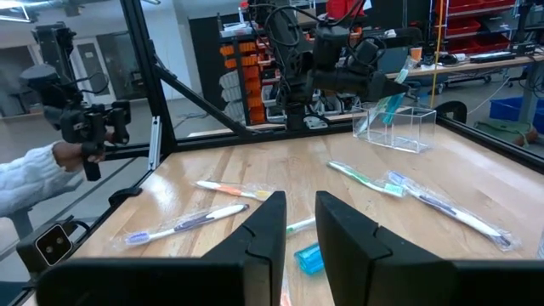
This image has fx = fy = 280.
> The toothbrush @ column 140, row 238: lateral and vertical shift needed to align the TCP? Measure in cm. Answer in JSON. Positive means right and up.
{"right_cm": -20.3, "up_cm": -19.6}
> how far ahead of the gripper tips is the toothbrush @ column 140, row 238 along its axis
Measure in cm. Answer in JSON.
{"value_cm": 23.0}
